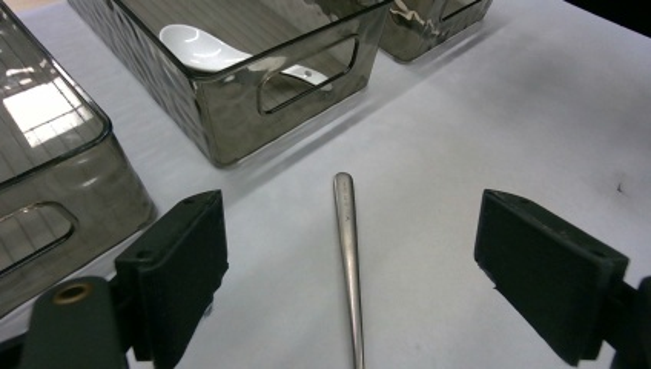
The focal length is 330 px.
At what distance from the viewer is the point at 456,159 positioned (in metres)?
0.253

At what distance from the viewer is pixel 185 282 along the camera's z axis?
0.240 ft

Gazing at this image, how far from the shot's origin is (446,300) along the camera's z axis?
19.1 centimetres

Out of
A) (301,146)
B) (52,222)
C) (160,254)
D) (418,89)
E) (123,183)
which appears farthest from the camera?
(418,89)

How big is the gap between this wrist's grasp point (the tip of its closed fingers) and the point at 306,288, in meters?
0.091

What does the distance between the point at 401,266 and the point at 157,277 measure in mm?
160

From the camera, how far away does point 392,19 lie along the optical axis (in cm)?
28.8

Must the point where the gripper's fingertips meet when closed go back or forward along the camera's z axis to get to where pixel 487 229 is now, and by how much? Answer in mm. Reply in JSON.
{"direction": "back", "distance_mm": 22}

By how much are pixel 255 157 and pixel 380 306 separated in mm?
126

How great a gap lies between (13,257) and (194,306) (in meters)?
0.164

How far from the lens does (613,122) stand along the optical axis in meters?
0.300

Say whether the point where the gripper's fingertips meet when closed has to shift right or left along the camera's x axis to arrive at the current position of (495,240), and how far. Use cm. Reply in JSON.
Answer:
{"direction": "right", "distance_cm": 3.6}

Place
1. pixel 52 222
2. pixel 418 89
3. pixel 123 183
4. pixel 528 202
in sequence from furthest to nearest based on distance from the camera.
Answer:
pixel 418 89 → pixel 52 222 → pixel 123 183 → pixel 528 202

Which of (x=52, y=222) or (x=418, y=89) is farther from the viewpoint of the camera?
(x=418, y=89)

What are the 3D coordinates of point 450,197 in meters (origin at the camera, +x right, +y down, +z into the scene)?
(0.087, 0.009, 0.232)

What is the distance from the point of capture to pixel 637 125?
0.988ft

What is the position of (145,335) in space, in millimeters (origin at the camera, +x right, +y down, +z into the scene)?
(-36, 30, 66)

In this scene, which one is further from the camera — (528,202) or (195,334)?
(195,334)

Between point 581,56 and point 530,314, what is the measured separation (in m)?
0.394

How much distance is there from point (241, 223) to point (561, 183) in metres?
0.236

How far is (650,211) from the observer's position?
0.808ft

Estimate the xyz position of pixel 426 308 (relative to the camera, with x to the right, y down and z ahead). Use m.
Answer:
(0.057, 0.070, 0.187)

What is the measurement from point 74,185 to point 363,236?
14.9cm

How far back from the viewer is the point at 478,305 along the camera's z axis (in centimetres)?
19.1

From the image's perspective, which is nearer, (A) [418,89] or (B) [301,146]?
(B) [301,146]

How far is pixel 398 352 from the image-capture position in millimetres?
173

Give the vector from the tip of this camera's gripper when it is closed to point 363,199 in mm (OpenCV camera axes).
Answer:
(15, 2, 109)
